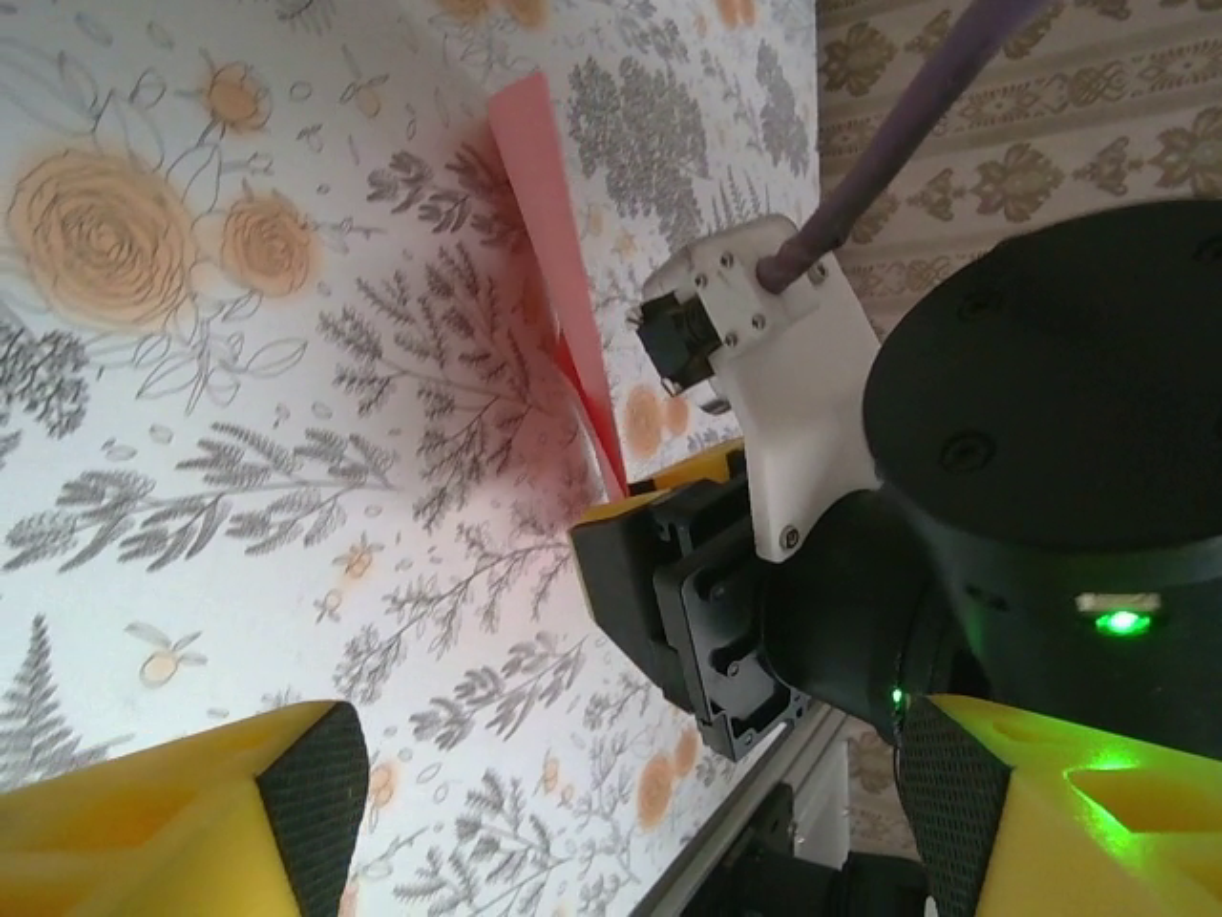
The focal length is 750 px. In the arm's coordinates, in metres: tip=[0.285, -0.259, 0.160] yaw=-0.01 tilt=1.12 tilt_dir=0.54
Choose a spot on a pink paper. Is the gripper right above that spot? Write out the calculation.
Pink paper: pixel (520, 109)
Going straight down, the gripper lands at: (72, 633)
Error right in the picture ≈ 0.134 m
Error up in the picture ≈ 0.173 m
Picture right, in the arm's axes = (cos(yaw), sin(yaw)) = (cos(-0.01), sin(-0.01)) = (1.000, -0.010)
Picture up, in the arm's axes = (-sin(yaw), cos(yaw)) = (0.010, 1.000)
Move = error right · picture right + error up · picture up = 0.134 · (1.000, -0.010) + 0.173 · (0.010, 1.000) = (0.136, 0.172) m
New position = tip + move = (0.285, -0.259) + (0.136, 0.172) = (0.421, -0.087) m
Length of the move = √(0.136² + 0.172²) = 0.219 m
Lined up (within 0.02 m)? 0.219 ≥ 0.02, so no
